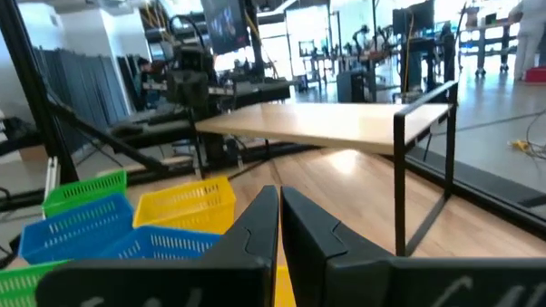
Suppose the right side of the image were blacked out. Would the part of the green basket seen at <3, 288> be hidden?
no
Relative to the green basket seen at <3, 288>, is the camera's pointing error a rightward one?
yes
